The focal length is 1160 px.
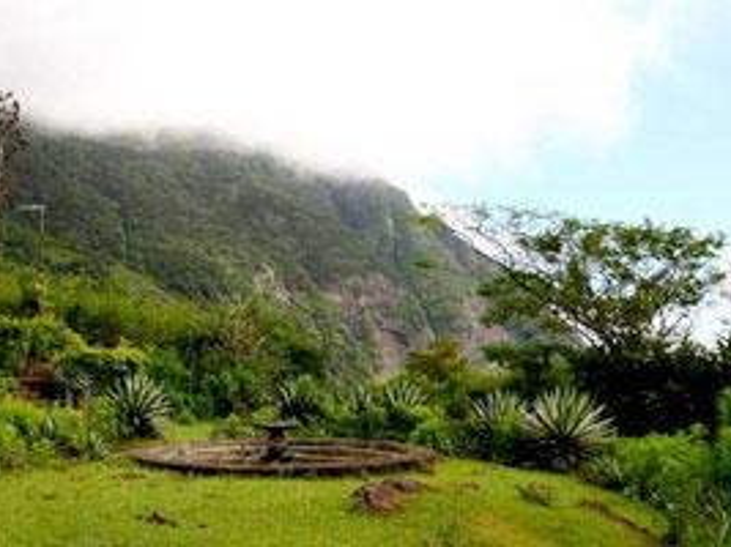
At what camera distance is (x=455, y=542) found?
36.8ft

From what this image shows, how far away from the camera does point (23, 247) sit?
61.2 meters

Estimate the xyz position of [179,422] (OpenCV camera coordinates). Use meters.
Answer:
(-4.72, 3.79, 29.11)

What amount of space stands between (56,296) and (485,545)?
27.7 metres

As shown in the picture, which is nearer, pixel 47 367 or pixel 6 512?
pixel 6 512

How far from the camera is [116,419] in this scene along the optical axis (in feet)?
72.2

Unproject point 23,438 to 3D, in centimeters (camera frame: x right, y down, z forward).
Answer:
(-519, 252, 1720)

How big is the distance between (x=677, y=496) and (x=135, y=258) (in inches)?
2412

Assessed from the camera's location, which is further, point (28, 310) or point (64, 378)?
point (28, 310)

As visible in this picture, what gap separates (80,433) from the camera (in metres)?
19.0

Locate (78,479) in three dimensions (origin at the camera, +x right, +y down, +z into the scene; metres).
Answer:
(-3.87, 2.79, 15.31)

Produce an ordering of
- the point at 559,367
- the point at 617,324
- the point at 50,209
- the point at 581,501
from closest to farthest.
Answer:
the point at 581,501 → the point at 559,367 → the point at 617,324 → the point at 50,209

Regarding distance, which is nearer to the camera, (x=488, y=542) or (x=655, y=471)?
(x=488, y=542)

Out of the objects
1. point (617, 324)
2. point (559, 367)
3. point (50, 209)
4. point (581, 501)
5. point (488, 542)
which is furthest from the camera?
point (50, 209)

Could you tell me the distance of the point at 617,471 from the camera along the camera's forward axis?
17.6 m

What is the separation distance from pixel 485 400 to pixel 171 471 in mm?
9105

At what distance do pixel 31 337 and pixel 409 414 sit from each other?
9908 millimetres

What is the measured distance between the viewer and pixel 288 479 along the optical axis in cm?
1615

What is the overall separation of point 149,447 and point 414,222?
1920 centimetres

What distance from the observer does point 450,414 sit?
25135mm

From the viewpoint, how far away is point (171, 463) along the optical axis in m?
16.9

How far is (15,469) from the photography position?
16.2 metres

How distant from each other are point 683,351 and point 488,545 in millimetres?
13219
